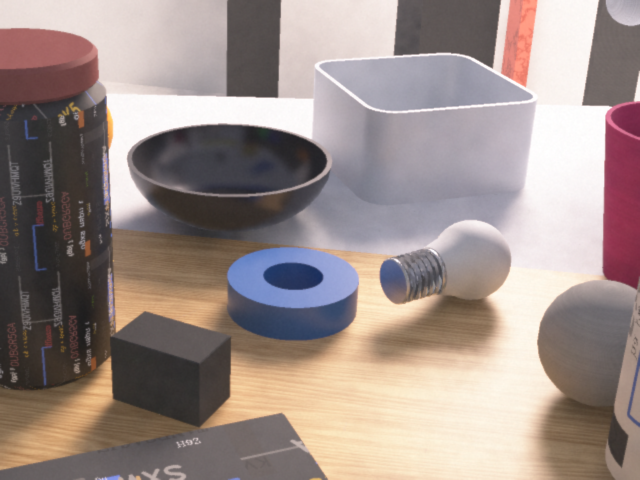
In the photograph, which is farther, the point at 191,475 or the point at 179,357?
the point at 179,357

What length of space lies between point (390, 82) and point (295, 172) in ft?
0.48

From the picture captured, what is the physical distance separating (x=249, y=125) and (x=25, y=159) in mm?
295

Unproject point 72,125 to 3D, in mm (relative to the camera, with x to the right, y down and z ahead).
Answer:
(-102, -47, 439)

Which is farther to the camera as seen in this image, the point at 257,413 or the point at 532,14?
the point at 532,14

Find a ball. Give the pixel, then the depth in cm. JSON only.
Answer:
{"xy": [587, 340], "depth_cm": 46.6}

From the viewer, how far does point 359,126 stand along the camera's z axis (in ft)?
2.29

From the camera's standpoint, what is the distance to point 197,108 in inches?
34.18

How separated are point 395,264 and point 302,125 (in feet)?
1.03

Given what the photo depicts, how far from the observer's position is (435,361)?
0.53m

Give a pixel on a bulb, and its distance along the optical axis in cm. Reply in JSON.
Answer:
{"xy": [450, 265], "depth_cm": 55.7}

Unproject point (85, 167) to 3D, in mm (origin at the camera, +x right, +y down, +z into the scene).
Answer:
(-100, -31, 452)

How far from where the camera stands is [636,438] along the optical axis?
1.381 ft

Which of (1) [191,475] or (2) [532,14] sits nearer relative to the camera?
(1) [191,475]

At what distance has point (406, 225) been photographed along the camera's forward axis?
0.68m

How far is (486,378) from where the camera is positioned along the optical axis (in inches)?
20.24

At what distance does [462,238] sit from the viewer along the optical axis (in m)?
0.56

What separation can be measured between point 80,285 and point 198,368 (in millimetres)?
67

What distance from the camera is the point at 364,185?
27.78 inches
